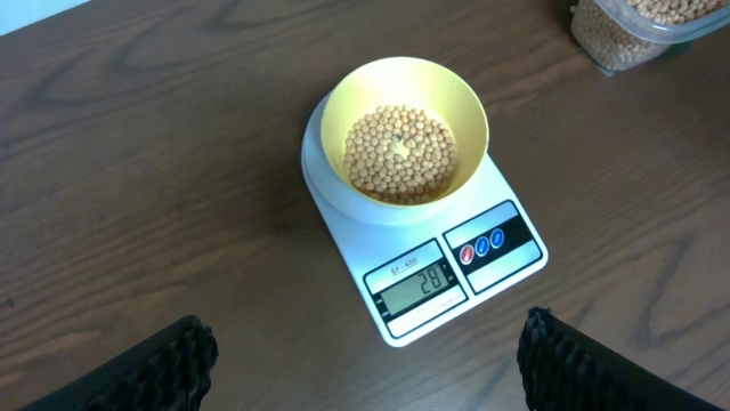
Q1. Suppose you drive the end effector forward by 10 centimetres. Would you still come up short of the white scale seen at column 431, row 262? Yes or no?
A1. Yes

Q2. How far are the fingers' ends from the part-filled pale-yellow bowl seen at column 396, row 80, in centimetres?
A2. Estimated at 24.1 centimetres.

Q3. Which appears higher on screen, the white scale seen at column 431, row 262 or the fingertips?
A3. The white scale seen at column 431, row 262 is higher in the 2D image.

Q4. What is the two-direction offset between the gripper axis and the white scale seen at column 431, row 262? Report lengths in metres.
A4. Move 0.051 metres to the right and 0.098 metres down.

